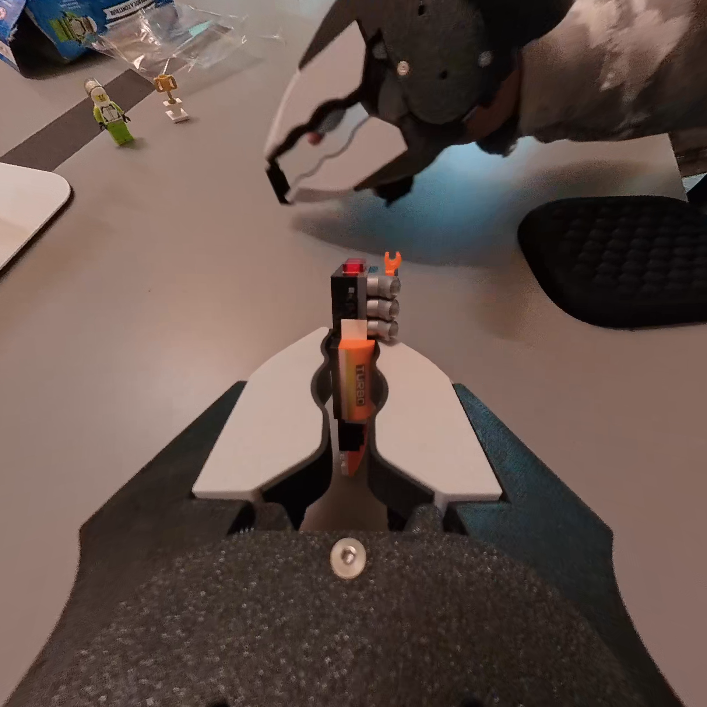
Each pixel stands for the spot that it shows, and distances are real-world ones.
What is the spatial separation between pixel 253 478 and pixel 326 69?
226mm

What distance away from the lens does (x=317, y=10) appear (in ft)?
1.511

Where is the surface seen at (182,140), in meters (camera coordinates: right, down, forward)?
(-0.164, -0.205, 0.285)

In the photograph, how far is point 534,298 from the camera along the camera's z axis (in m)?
0.233

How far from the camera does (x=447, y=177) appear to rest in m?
0.293

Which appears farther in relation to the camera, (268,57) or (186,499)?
(268,57)

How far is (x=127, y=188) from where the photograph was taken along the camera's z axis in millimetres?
249

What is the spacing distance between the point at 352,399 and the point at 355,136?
17.1 cm

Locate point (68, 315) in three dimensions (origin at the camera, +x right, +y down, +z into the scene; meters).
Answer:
(-0.186, -0.025, 0.193)

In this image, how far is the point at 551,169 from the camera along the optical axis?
312 millimetres

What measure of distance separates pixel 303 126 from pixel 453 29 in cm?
9.6

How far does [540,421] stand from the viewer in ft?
0.617

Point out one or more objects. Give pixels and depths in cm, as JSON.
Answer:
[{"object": "lime minifigure", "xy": [111, 115], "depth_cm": 25.6}, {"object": "orange wrench", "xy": [392, 263], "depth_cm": 11.7}, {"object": "white tray", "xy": [23, 214], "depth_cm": 22.2}, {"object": "partly built lego model", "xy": [354, 382], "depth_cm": 11.3}, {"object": "blue box", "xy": [65, 27], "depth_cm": 30.6}, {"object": "red stud", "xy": [352, 266], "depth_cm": 11.2}]

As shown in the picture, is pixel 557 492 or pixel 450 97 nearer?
pixel 557 492

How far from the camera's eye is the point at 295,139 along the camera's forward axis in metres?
0.206

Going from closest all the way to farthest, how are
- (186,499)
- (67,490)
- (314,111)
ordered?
1. (186,499)
2. (67,490)
3. (314,111)

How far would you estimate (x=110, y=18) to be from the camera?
0.327 metres

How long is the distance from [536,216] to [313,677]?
31.1 cm
